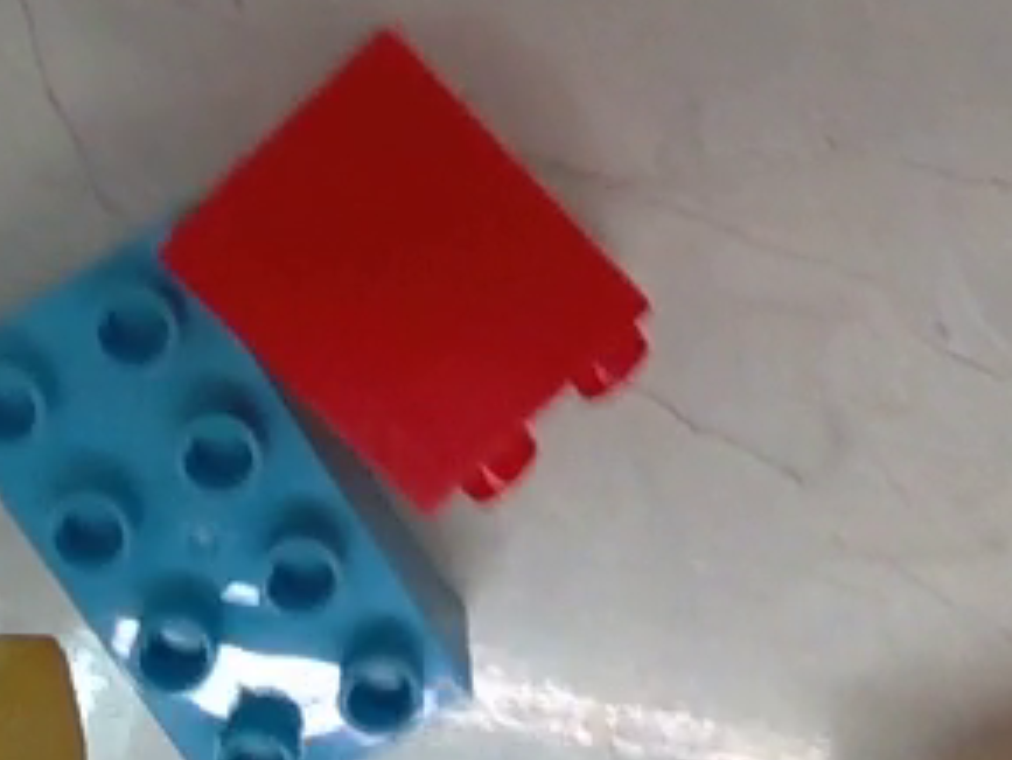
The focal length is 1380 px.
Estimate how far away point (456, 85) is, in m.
0.16
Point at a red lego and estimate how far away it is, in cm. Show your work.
Location: (379, 253)
Opposite edges: (269, 136), (533, 412)
Size in the image = √((533 - 269)² + (412 - 136)²) = 382 px
Actual size ≈ 3.8 cm
Depth = focal length · actual size / size in the image = 1380 · 3.8 / 382 = 13.7 cm
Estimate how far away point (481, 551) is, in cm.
17.2
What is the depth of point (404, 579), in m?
0.15
